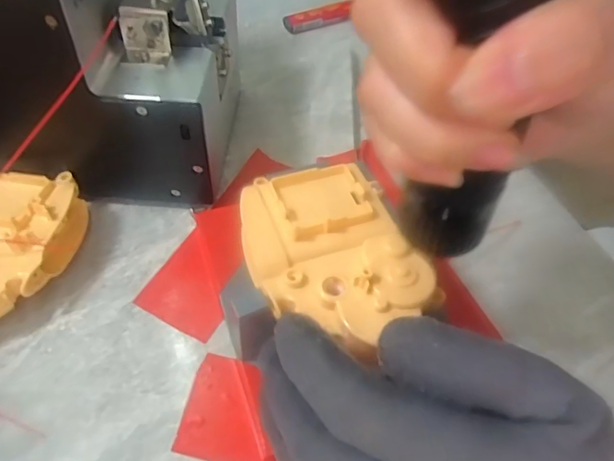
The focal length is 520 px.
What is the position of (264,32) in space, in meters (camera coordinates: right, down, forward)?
(-0.037, -0.172, 0.443)

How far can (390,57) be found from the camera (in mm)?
133

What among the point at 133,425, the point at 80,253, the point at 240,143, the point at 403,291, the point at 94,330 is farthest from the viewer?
the point at 240,143

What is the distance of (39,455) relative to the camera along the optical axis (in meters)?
0.224

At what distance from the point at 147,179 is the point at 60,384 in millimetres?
132

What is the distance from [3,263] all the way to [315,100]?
236 millimetres

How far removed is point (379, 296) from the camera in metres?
0.208

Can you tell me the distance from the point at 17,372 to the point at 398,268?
187 mm

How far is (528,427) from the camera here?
0.526 feet

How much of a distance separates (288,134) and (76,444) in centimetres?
22.8

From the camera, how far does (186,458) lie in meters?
0.227

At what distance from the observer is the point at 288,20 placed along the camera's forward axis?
1.457 feet

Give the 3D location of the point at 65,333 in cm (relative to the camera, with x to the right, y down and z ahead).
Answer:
(-12.3, 5.2, 26.0)

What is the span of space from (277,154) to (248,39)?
0.146 metres

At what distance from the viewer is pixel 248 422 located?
234 millimetres

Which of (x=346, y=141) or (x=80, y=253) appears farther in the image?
(x=346, y=141)

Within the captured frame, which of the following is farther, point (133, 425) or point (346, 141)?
point (346, 141)

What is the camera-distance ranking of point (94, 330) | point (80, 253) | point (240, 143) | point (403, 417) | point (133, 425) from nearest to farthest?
point (403, 417) < point (133, 425) < point (94, 330) < point (80, 253) < point (240, 143)

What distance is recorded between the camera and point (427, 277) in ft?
0.696

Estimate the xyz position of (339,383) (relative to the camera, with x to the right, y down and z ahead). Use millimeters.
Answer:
(10, 47, 163)

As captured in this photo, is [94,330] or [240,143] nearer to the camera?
[94,330]

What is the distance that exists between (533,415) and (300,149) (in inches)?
9.10

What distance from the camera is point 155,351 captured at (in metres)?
0.257
